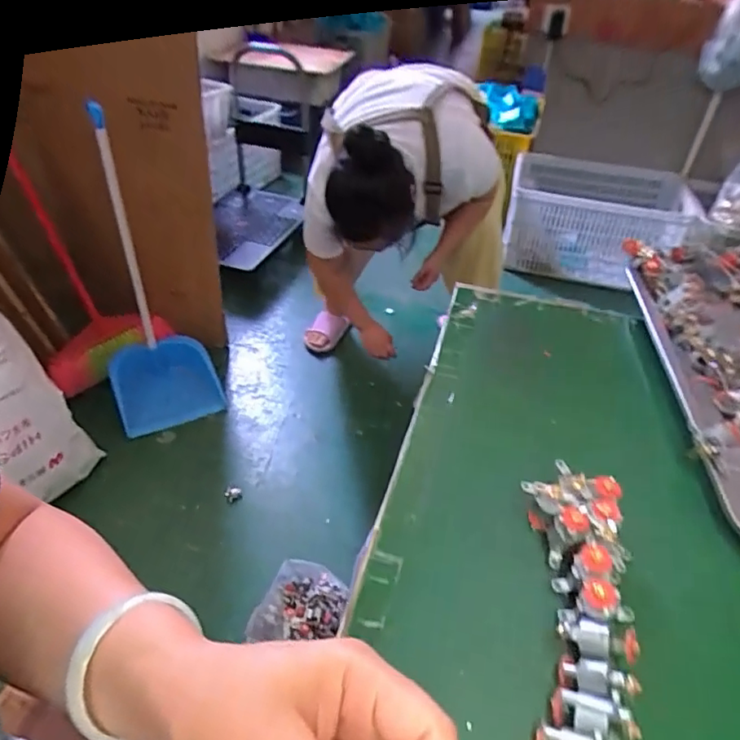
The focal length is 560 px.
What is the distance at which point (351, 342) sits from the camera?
151.1 centimetres

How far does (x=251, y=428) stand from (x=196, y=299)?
0.35m

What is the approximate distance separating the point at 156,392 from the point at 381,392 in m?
0.54

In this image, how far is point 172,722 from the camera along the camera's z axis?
19.5 centimetres

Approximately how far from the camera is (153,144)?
47.03 inches

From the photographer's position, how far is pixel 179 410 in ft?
4.36

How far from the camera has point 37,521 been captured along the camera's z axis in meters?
0.31

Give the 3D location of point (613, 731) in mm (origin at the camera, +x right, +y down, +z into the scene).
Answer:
(102, 152, 237)

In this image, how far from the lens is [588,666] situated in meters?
0.26

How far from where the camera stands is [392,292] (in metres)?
1.64

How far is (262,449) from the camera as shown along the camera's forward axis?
1285mm

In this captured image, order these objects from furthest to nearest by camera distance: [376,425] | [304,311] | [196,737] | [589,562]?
[304,311] → [376,425] → [589,562] → [196,737]

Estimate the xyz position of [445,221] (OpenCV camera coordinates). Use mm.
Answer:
(171, -338, 1278)

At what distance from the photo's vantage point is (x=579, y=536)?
0.29 m

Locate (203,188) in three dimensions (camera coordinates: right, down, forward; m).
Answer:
(-0.389, -0.423, 1.312)

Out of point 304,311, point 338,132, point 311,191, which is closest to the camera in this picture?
point 338,132

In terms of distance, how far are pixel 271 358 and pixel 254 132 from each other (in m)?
0.75

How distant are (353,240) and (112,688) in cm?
88.3

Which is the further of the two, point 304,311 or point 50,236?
point 304,311

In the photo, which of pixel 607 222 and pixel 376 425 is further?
pixel 607 222

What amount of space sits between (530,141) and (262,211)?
3.249 ft

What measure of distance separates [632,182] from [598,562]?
1.86 m

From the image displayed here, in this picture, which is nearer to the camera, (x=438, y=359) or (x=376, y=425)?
(x=438, y=359)
